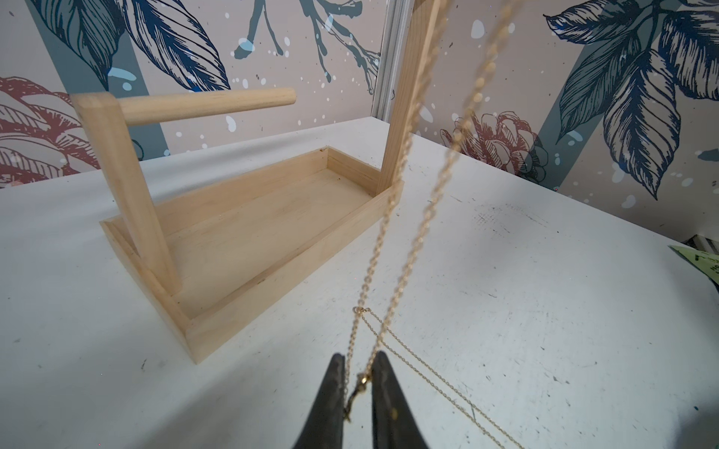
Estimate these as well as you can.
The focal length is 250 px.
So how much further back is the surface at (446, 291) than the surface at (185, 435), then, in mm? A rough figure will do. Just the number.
118
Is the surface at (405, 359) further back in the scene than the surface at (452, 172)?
no
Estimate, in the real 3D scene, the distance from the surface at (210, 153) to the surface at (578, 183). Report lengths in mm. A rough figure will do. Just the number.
735
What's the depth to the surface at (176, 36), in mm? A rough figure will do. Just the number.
378
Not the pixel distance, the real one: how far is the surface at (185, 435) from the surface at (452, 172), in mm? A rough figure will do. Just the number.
515
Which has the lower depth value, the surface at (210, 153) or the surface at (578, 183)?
surface at (210, 153)
